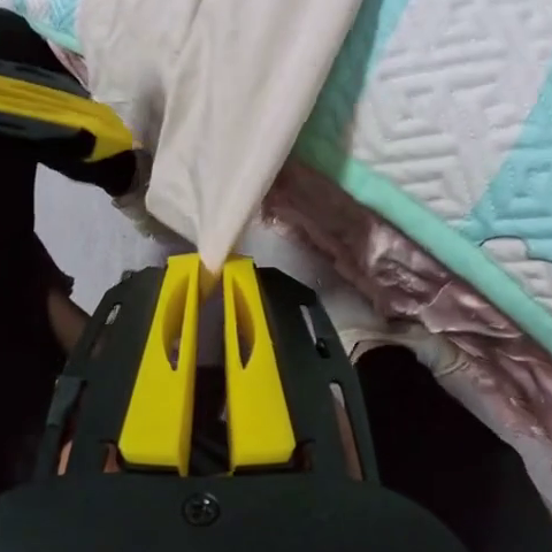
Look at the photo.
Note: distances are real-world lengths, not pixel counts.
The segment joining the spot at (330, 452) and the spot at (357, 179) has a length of fifteen centimetres.
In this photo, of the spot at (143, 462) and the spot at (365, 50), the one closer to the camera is the spot at (143, 462).
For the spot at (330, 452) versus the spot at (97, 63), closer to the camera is the spot at (330, 452).
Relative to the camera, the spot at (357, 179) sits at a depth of eighteen centimetres.
